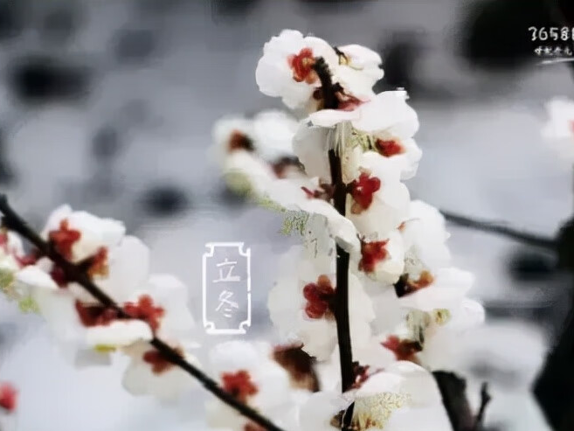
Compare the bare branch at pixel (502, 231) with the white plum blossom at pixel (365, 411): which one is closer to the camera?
That would be the white plum blossom.
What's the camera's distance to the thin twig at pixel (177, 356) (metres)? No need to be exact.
About 0.25 m.
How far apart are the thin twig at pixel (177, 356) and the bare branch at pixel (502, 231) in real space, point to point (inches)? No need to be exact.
approx 3 in
